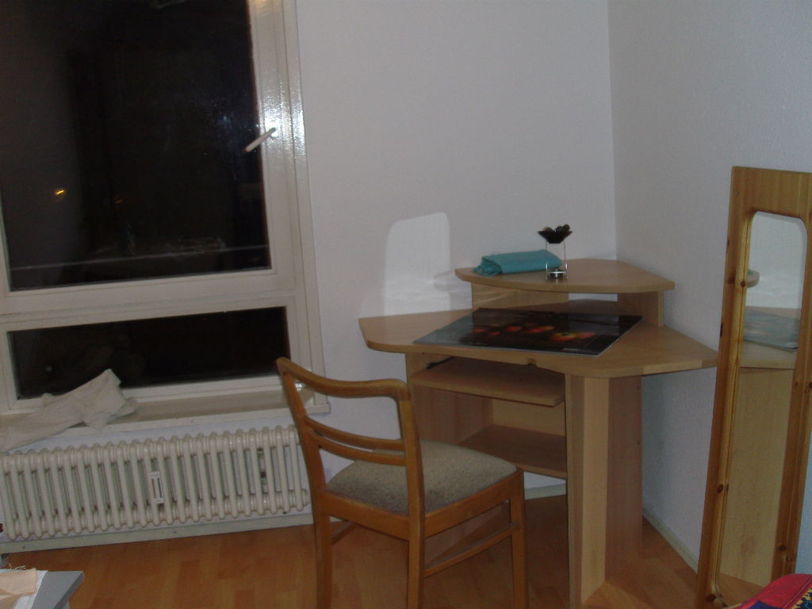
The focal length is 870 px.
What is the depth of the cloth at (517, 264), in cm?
298.5
